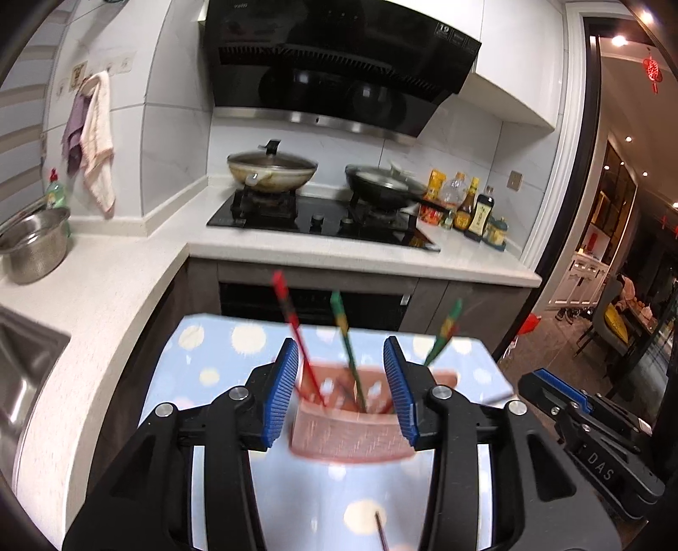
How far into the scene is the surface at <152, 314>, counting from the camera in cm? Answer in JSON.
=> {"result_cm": 40.9}
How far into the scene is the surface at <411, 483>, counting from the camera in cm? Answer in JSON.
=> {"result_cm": 26.5}
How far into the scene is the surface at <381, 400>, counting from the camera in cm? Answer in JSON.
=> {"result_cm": 30.2}
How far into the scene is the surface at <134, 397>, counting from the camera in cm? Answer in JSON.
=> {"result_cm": 30.8}
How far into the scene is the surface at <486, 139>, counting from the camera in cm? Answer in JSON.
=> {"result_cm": 111.9}
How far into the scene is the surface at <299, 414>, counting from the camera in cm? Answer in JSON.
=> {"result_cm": 22.7}
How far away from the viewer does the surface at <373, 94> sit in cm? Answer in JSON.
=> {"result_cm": 83.3}
